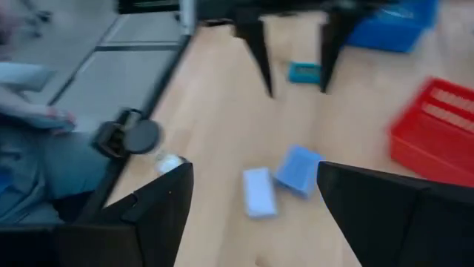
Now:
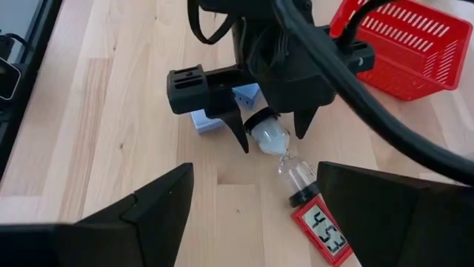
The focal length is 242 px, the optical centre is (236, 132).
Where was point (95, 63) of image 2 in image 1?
[180, 133]
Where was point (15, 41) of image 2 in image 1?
[134, 113]
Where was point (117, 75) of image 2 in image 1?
[193, 145]
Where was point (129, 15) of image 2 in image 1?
[213, 96]
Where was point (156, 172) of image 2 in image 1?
[205, 239]
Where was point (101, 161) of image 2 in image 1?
hidden
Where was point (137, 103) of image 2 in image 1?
[203, 172]
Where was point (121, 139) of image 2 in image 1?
hidden
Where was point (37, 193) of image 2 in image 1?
hidden
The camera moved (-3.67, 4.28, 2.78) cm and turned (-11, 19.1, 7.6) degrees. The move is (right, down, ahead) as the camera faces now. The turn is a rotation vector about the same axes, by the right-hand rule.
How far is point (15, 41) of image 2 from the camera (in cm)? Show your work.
Same point in image 1: (134, 113)
Lens distortion: small
Without the rotation = (134, 113) rotated by (11, -19.1, -7.6) degrees = (6, 78)
Parallax in y = 78 − 41 = 37 px
Pixels from centre = 78 − 132 = -54 px
Depth = (focal length × move down − pixels from centre × move ahead) / parallax = (242 × 4.28 − (-54) × 2.78) / 37 = (1035.76 − (-150.12)) / 37 = 1185.88 / 37 = 32.1 cm
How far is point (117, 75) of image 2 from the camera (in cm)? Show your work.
Same point in image 1: (193, 145)
Lens distortion: small
Without the rotation = (193, 145) rotated by (11, -19.1, -7.6) degrees = (100, 109)
Parallax in y = 109 − 75 = 34 px
Pixels from centre = 109 − 132 = -23 px
Depth = (focal length × move down − pixels from centre × move ahead) / parallax = (242 × 4.28 − (-23) × 2.78) / 34 = (1035.76 − (-63.94)) / 34 = 1099.7 / 34 = 32.3 cm
